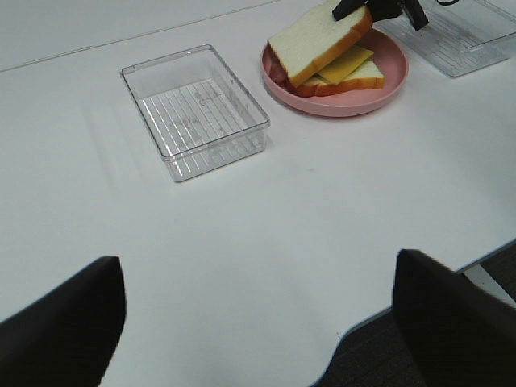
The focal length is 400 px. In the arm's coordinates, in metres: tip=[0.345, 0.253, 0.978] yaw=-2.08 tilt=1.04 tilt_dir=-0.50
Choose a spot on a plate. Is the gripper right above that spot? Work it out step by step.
Plate: pixel (355, 105)
Spot straight below the gripper: below the picture
Gap right in the picture ≈ 0.130 m
Gap up in the picture ≈ 0.342 m
Picture right, in the arm's axes = (cos(yaw), sin(yaw)) = (cos(-2.08), sin(-2.08)) = (-0.487, -0.873)
Picture up, in the arm's axes = (-sin(yaw), cos(yaw)) = (0.873, -0.487)
Move = gap right × picture right + gap up × picture up = 0.130 × (-0.487, -0.873) + 0.342 × (0.873, -0.487) = (0.235, -0.280) m
Goal = tip + move = (0.345, 0.253) + (0.235, -0.280) = (0.580, -0.027) m
Distance to move = √(0.235² + (-0.280)²) = 0.366 m
Lined up (within 0.02 m)? 0.366 ≥ 0.02, so no
